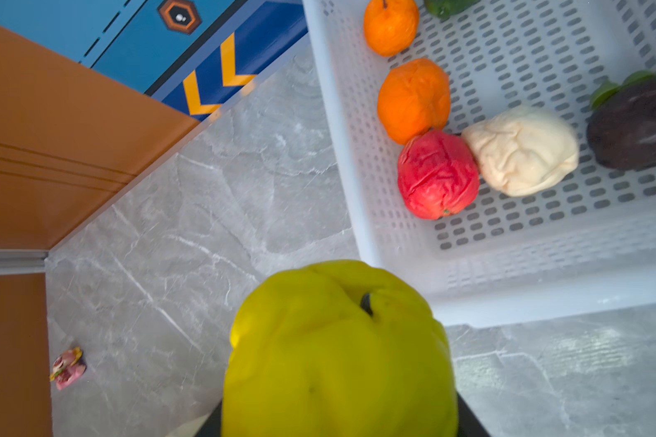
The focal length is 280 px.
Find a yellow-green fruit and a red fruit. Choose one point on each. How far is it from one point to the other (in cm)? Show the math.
Yellow-green fruit: pixel (306, 357), depth ~ 6.5 cm
Red fruit: pixel (438, 169), depth ~ 22.5 cm
Gap in the image plane ~ 10.9 cm
Depth gap = 22.5 - 6.5 = 16.0 cm
Total distance = sqrt(gap in the image plane**2 + depth gap**2) = sqrt(10.9**2 + 16.0**2) = 19.4 cm
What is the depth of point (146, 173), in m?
0.528
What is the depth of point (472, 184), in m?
0.227
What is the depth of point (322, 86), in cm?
24.0
